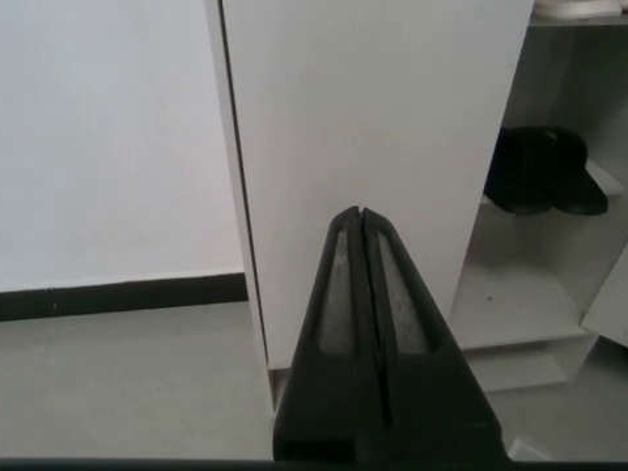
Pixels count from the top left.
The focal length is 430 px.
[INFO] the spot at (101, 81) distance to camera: 617 mm
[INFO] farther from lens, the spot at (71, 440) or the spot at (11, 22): the spot at (71, 440)
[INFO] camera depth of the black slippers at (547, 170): 566 mm
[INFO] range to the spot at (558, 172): 562 mm
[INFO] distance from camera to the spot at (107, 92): 627 mm
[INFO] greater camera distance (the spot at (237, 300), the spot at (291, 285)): the spot at (237, 300)
